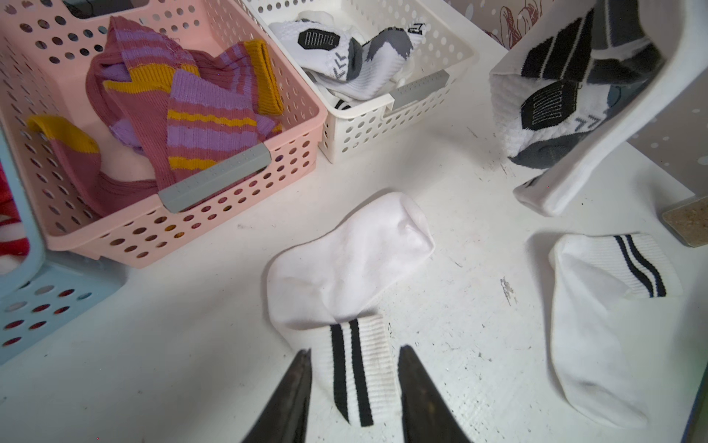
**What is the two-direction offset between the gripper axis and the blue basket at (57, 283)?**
left 19.1 centimeters and down 2.1 centimeters

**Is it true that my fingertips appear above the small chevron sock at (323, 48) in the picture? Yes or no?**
no

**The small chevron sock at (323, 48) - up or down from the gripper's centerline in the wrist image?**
up

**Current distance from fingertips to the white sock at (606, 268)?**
34.7 centimeters

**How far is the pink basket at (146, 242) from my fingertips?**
19.6 centimeters

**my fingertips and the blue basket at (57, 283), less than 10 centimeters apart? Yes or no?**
no

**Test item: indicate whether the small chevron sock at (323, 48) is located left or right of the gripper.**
left

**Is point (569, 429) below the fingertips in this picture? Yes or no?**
yes

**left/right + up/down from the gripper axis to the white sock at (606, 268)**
right 29.1 centimeters and down 9.0 centimeters

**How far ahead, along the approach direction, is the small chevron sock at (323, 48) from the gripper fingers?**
28.9 centimeters

